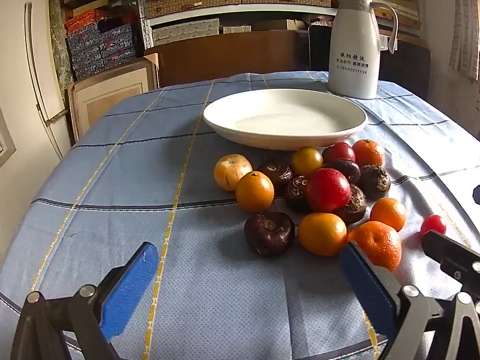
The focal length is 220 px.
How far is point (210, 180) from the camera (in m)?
0.260
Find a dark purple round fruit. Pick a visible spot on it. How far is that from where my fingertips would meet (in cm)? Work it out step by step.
Where the fingertips would meet: at (248, 240), depth ≈ 13.1 cm
Dark purple round fruit: at (269, 232), depth ≈ 17.3 cm
Ahead = object depth - fingertip depth = 17.3 - 13.1 = 4.2 cm
Right of the fingertips ≈ 1.6 cm
Down from the fingertips ≈ 0.5 cm
Straight-line distance = √(ahead² + right² + down²) = √(4.2² + 1.6² + 0.5²) = 4.5 cm
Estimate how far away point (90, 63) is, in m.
1.028
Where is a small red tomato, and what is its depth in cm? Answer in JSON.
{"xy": [435, 222], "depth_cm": 15.3}
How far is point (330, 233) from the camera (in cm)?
15.5
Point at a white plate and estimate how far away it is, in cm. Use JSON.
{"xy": [275, 118], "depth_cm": 37.7}
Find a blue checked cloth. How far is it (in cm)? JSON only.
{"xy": [275, 335], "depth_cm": 12.3}
